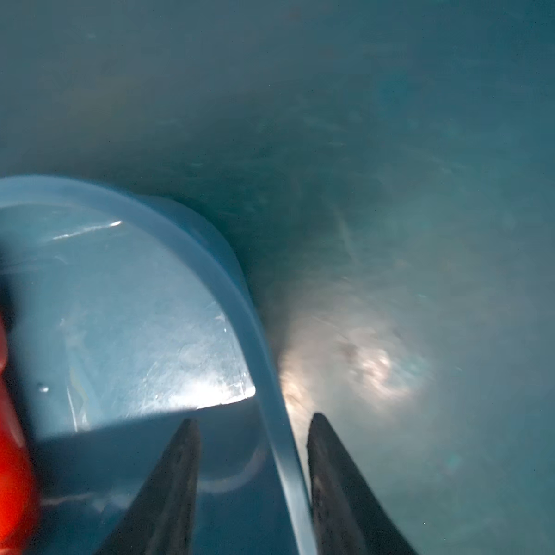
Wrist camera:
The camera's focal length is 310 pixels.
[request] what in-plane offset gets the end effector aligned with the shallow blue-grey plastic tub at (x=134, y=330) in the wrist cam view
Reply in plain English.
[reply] Shift it 49 mm left and 2 mm up.
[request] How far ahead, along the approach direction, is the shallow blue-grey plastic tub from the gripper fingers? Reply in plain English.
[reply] Looks like 51 mm.
